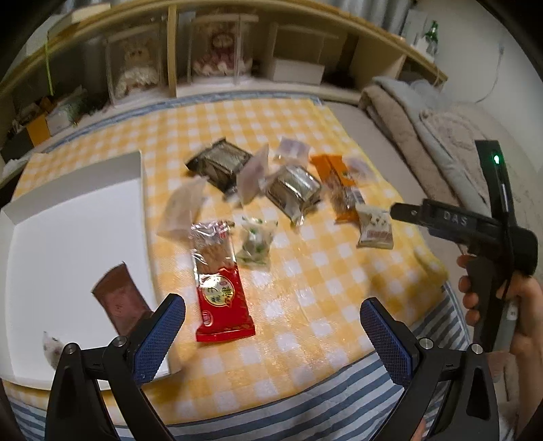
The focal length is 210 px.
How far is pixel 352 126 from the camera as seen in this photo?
0.451 metres

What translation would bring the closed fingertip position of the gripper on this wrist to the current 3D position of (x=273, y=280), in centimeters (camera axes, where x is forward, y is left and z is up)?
(9.3, -0.2, -1.2)

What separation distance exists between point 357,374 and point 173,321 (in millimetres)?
191

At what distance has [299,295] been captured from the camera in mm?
219

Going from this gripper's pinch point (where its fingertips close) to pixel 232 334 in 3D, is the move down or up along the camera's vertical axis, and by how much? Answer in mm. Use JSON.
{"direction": "down", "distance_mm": 54}

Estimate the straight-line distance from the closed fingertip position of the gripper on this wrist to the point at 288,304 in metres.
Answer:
0.091

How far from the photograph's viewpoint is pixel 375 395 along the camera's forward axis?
160mm

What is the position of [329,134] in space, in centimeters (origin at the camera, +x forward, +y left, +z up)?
(37.2, -11.4, 20.1)

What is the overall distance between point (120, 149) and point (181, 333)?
1.020 ft

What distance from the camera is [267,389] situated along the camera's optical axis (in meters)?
0.156

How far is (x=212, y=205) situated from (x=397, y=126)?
0.524 m

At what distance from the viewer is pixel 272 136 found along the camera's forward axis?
339 mm

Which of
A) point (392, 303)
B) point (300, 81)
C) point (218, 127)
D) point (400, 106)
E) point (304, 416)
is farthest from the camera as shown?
point (300, 81)

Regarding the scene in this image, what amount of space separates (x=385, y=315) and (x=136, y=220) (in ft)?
0.861

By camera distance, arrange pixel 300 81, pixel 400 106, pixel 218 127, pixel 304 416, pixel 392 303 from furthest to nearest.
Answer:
pixel 300 81, pixel 400 106, pixel 218 127, pixel 392 303, pixel 304 416

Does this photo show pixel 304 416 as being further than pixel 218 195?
No

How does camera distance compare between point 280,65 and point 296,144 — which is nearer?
point 296,144

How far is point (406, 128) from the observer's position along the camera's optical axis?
0.416 metres

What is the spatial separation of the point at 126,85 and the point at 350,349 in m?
0.663

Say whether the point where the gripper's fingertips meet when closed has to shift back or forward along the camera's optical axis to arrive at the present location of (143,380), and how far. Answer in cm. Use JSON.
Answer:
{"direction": "back", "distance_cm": 7.6}

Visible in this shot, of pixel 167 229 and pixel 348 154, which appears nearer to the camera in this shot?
pixel 167 229

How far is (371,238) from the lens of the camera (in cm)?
25.7

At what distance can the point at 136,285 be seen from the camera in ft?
0.596

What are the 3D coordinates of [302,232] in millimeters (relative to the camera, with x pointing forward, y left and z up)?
(260, -38, 5)

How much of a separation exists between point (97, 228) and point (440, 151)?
67.6 cm

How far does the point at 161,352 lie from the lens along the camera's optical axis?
2.88 inches

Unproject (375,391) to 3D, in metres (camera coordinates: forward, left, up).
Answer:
(0.162, -0.114, -0.171)
